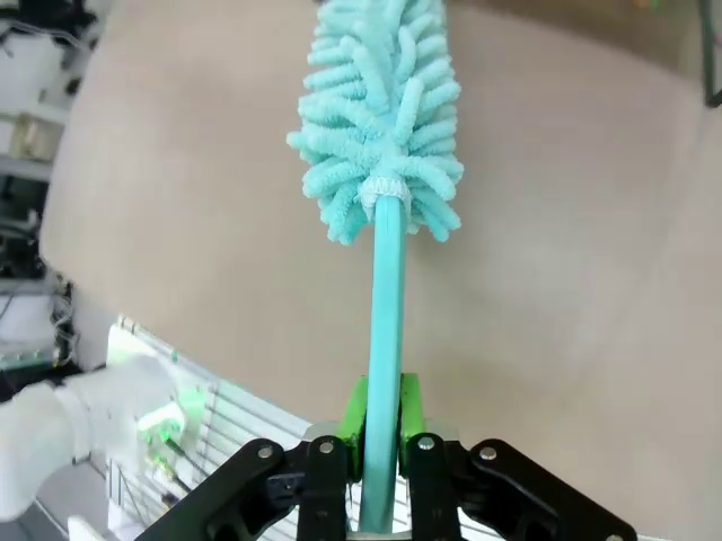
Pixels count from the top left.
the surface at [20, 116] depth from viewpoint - 147.3 centimeters
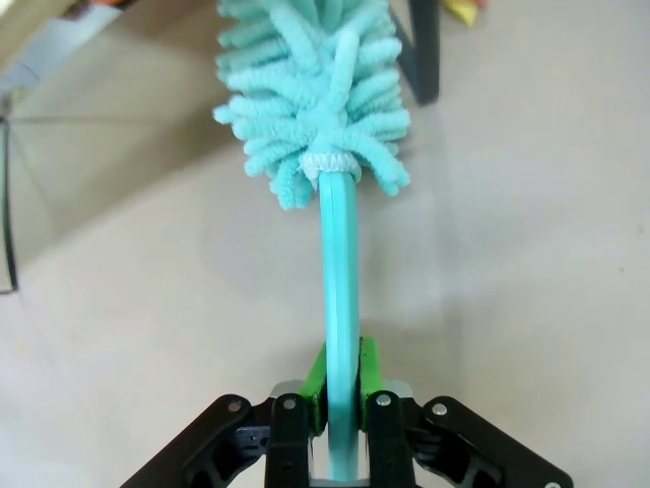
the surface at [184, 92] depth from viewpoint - 23.2 centimeters
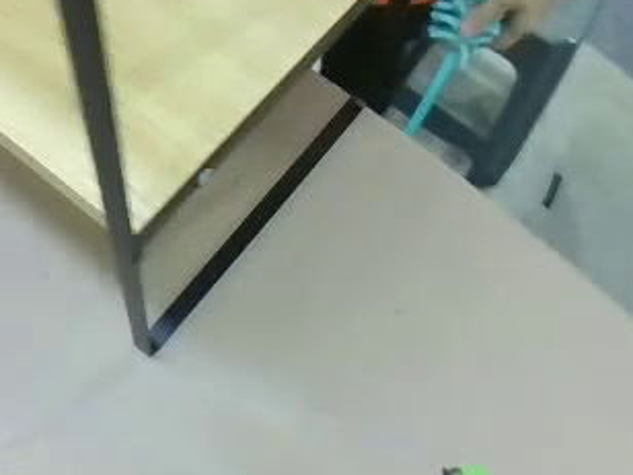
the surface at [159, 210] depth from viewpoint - 24.3 centimeters
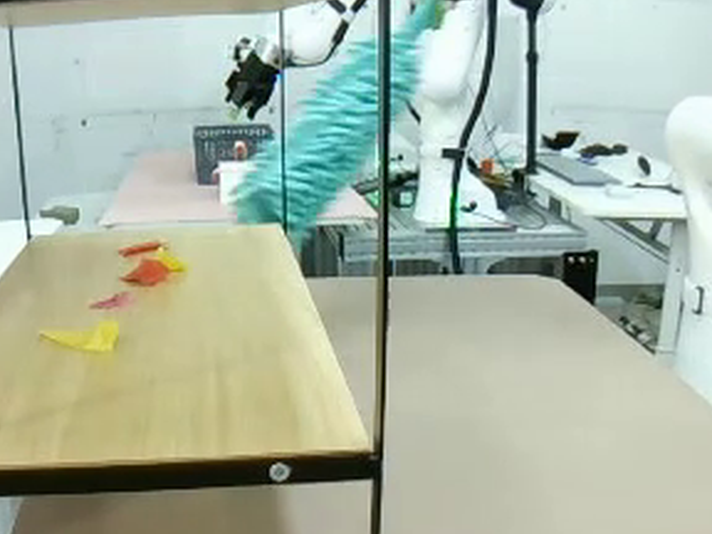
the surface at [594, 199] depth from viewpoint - 225.1 centimeters
